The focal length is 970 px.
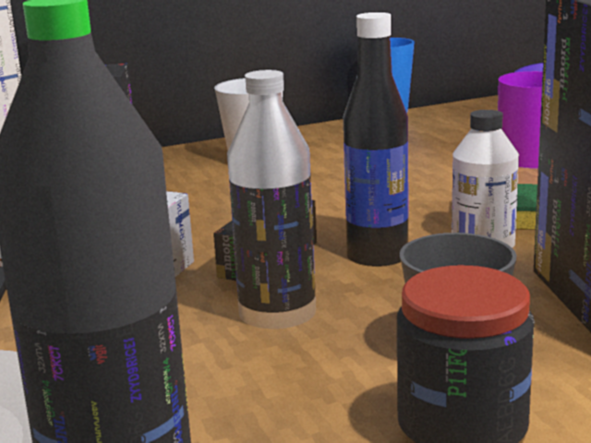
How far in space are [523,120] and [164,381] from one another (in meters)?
0.754

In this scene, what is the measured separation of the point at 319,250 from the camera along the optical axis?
0.963m

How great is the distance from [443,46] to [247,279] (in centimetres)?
79.8

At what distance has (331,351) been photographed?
0.771 metres

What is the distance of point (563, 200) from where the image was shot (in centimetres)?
80.7

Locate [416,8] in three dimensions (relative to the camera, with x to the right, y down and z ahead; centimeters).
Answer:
(17.9, -31.7, 144.7)

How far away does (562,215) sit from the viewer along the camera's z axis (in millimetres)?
812

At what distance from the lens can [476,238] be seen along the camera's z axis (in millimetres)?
771

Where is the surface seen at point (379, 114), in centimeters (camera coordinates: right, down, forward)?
(7.5, -9.5, 87.0)

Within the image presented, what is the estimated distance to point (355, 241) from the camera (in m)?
0.921

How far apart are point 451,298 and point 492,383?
0.191 ft

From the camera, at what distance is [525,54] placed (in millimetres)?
1548

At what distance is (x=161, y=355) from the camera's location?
507mm

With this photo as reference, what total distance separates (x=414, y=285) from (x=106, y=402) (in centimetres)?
23.0

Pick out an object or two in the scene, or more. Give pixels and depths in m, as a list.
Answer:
- jar (464, 356): 0.596 m
- bottle (485, 180): 0.909 m
